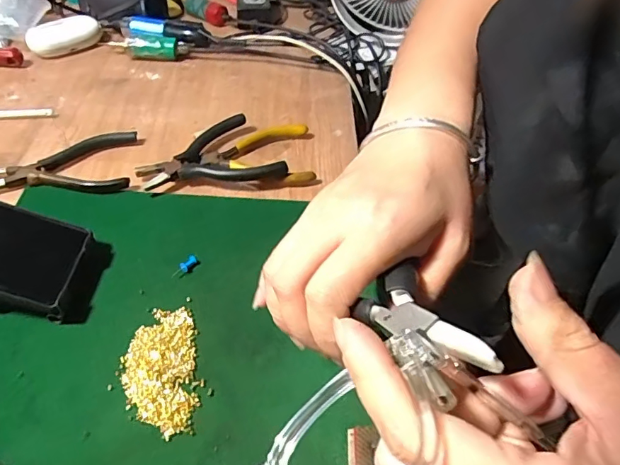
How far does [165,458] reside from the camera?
262 mm

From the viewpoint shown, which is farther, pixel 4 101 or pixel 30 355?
pixel 4 101

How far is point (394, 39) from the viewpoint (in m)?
0.617

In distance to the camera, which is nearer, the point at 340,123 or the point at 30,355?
the point at 30,355

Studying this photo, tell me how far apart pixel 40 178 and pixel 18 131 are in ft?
0.316

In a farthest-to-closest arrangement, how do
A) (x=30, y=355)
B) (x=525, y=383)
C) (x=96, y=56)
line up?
(x=96, y=56) → (x=30, y=355) → (x=525, y=383)

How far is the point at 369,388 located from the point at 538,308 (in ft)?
0.188

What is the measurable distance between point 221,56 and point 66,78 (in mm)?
190

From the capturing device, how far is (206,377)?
301 millimetres

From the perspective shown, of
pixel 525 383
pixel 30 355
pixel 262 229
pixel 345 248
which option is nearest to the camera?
pixel 525 383

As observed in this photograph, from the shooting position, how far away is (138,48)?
0.562 m

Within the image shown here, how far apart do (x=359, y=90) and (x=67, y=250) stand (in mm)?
391

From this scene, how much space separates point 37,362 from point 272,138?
29.7cm

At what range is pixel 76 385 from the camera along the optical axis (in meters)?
0.286

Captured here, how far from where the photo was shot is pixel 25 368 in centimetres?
28.9

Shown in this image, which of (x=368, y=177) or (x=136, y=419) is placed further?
(x=136, y=419)

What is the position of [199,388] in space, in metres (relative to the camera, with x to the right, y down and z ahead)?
(-0.072, 0.099, 0.295)

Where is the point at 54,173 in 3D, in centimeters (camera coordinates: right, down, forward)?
(-24.0, -5.6, 41.7)

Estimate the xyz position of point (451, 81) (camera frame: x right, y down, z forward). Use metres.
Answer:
(0.069, -0.076, 0.261)

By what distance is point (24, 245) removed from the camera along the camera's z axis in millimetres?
322

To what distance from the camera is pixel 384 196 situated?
210mm

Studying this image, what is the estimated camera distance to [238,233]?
38.8cm

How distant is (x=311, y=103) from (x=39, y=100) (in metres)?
0.303
